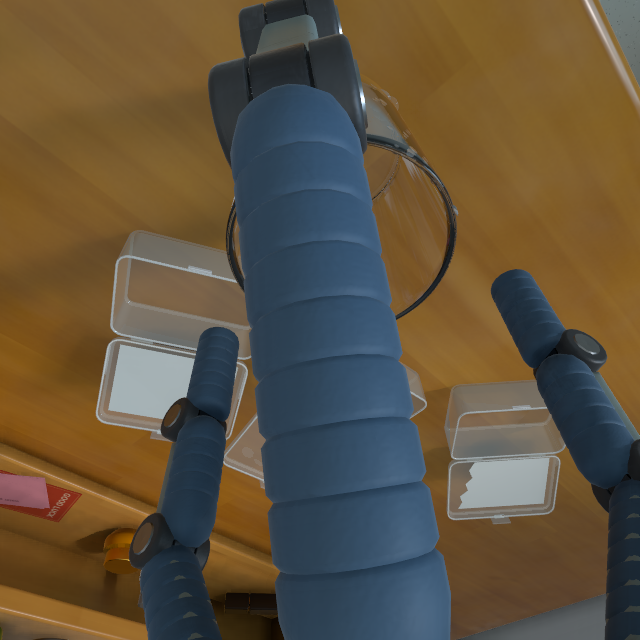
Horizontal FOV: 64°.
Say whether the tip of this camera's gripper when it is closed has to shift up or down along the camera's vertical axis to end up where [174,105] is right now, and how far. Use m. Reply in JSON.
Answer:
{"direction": "up", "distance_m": 0.073}

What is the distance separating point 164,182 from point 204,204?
0.022m

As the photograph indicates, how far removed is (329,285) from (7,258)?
0.292 meters

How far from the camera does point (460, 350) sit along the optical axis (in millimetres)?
343

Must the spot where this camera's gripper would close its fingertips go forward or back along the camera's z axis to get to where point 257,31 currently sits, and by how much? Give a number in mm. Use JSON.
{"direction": "back", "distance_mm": 81}

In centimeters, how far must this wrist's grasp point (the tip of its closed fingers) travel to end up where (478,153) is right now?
11.9

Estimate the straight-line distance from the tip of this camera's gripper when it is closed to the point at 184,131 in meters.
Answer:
0.117

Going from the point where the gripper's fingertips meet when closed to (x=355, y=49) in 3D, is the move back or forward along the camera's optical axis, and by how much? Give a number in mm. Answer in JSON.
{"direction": "forward", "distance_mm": 45}

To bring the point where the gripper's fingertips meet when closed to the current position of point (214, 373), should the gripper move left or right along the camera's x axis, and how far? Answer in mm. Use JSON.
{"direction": "left", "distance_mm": 46}

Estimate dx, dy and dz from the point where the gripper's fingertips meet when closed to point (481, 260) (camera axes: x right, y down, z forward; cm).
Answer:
(8.4, -1.0, 12.1)

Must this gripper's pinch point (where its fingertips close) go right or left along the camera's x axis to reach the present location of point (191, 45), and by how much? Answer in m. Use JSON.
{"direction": "left", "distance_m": 0.063}

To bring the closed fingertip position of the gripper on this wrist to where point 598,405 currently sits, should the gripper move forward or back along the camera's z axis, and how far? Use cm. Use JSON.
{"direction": "back", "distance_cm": 3.5}

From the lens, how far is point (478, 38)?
21.9 centimetres

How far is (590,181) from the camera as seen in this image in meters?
0.265

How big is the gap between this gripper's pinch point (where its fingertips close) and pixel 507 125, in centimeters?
12.6

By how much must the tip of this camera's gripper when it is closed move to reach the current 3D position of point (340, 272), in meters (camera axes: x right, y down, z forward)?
(-0.007, 0.020, -0.124)

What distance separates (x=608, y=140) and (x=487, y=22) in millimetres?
88

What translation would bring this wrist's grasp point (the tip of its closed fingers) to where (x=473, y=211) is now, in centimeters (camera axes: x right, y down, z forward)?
(7.3, -3.3, 10.0)

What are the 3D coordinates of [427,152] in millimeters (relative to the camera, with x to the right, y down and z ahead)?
(53, -82, 251)

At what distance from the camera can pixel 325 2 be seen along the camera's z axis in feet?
0.301
